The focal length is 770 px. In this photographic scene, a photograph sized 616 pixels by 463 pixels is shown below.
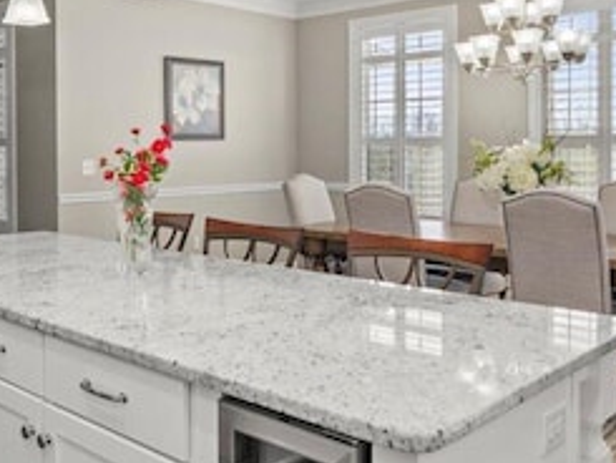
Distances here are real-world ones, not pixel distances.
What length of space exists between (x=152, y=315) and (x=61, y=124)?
3.86 meters

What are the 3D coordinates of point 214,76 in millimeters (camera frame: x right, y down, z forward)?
(-823, -1355, 6600)

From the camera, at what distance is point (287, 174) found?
7.65 meters

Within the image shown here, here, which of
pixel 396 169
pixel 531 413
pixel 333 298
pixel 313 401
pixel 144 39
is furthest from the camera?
pixel 396 169

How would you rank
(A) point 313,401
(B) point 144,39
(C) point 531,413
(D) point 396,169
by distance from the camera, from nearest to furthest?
(A) point 313,401, (C) point 531,413, (B) point 144,39, (D) point 396,169

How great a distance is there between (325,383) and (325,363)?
0.13 meters

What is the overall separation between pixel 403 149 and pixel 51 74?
316 cm

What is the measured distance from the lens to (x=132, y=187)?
239 centimetres

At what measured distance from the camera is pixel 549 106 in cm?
615

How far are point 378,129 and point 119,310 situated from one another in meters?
5.43

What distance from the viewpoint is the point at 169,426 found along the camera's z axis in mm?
1543

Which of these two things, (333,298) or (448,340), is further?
(333,298)

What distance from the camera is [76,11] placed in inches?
213

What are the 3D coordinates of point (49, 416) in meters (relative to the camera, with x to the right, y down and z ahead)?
(-0.62, 0.44, 1.80)

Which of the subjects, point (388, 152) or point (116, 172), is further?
point (388, 152)

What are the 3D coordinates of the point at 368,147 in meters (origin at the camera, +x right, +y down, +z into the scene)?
(0.51, -0.79, 7.20)

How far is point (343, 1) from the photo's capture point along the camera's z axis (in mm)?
7147

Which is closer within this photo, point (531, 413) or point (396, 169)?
point (531, 413)

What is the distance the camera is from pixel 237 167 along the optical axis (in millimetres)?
6952

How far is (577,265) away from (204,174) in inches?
146

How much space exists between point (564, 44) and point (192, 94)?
3004mm

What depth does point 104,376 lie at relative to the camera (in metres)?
1.66

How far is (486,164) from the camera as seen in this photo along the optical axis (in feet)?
14.7
